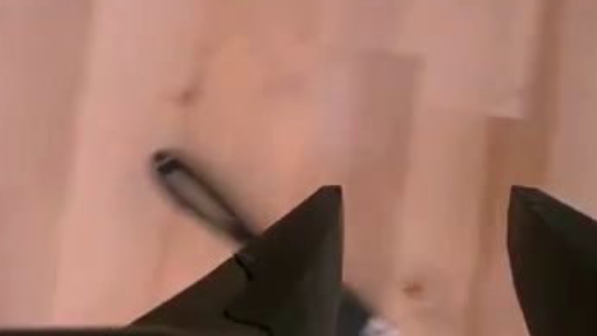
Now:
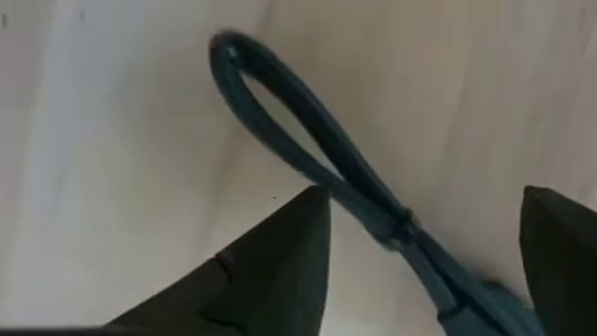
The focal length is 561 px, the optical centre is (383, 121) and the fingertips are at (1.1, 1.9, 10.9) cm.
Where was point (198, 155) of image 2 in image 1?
[153, 230]
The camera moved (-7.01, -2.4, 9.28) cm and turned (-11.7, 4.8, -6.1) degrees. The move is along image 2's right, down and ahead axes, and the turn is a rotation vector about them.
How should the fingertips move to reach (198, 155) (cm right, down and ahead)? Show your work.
Match in image 1: (153, 230)
Lens distortion: small
With the camera's turn undone = (153, 230) rotated by (11.7, -4.8, 6.1) degrees = (95, 88)
Disparity in x = 95 - 198 = -103 px
Pixels from centre = 95 - 383 = -288 px
Depth = (focal length * move right - pixels from centre * move ahead) / disparity = (561 * (-7.01) - (-288) * 9.28) / (-103) = (-3932.61 - (-2672.64)) / (-103) = -1259.97 / (-103) = 12.2 cm
Right of the camera = (x - centre x) * depth / focal length = (198 - 383) * 12.2 / 561 = -4.0 cm
Down from the camera = (y - centre y) * depth / focal length = (155 - 121) * 12.2 / 561 = 0.7 cm
Offset = (right, down, depth) - fingertips = (-4.0, 0.7, 12.2) - (1.1, 1.9, 10.9) = (-5.1, -1.2, 1.3) cm
Between the fingers? no
